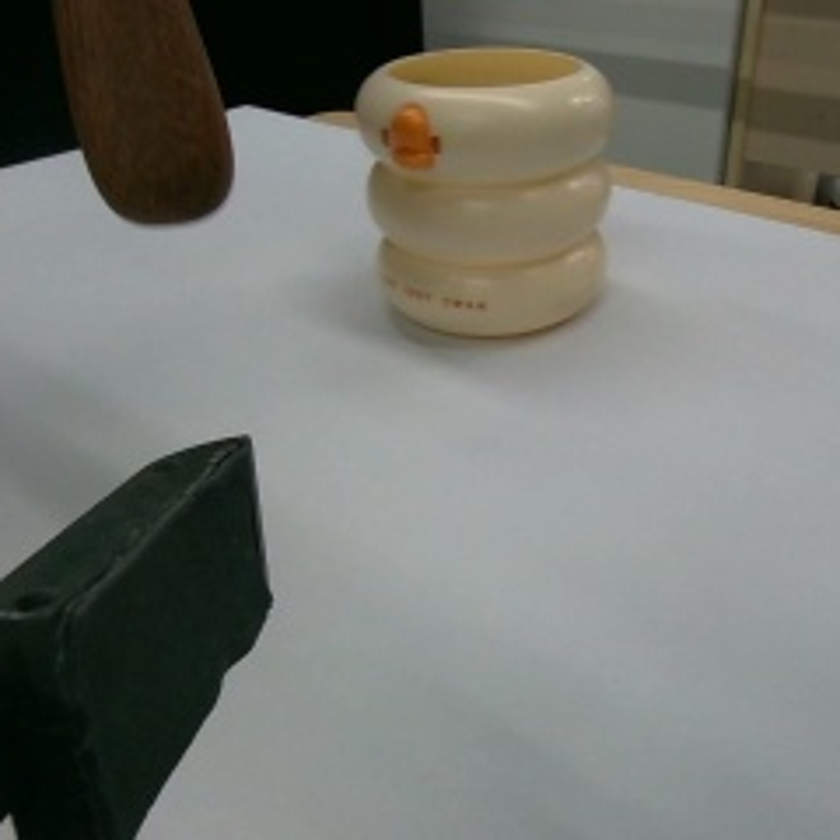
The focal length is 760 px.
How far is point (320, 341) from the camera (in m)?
0.33
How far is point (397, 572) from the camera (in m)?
0.22
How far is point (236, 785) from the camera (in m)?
0.17
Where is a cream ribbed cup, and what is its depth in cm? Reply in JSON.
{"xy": [491, 187], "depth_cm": 28.8}
